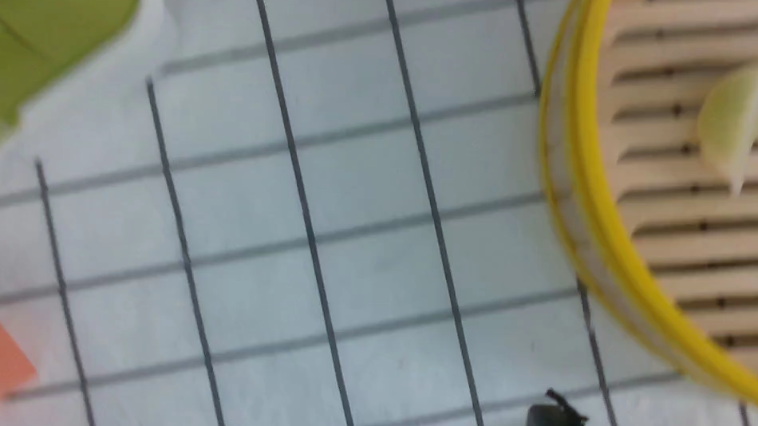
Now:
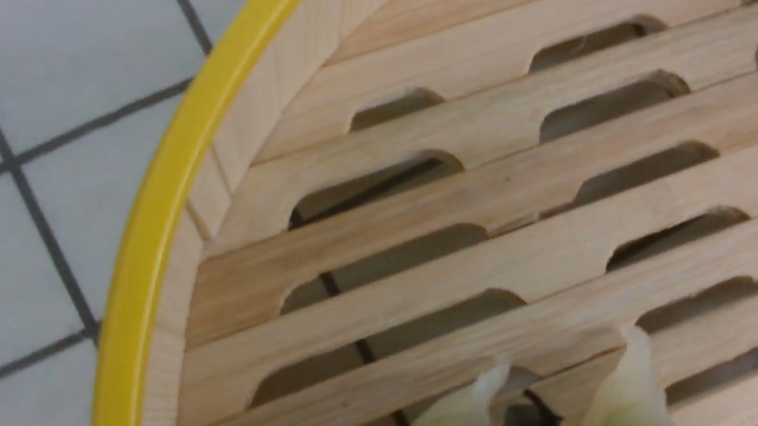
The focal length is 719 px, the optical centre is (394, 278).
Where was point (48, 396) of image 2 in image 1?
[464, 62]
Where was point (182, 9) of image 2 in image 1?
out of view
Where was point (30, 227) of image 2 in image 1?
out of view
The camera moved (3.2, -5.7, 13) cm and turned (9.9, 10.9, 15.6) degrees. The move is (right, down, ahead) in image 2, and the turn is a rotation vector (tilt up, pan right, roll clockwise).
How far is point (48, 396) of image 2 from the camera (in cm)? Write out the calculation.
Match in image 1: (464, 62)
Lens distortion: small
With the camera's turn undone = (464, 62) rotated by (-9.9, -10.9, -15.6) degrees = (286, 198)
Shift in x = 286 − 48 = 238 px
Pixels from centre = 286 − 394 = -108 px
Depth = (focal length × move right − pixels from centre × move ahead) / shift = (719 × 3.2 − (-108) × 13) / 238 = (2300.8 − (-1404)) / 238 = 3704.8 / 238 = 15.6 cm
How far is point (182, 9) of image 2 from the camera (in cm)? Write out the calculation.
Match in image 1: out of view, so can't triangulate
Depth ≈ 17.4 cm
